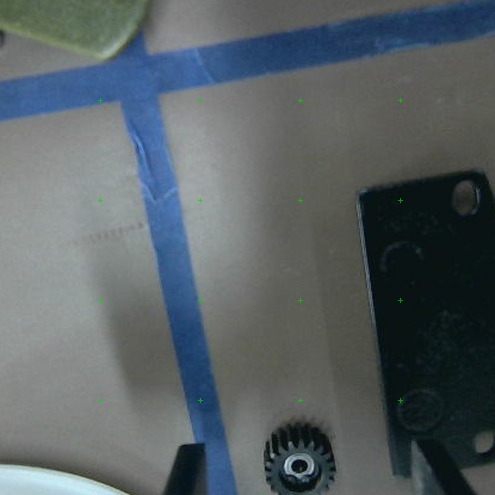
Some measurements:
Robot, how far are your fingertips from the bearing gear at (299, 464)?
About 1.1 cm.
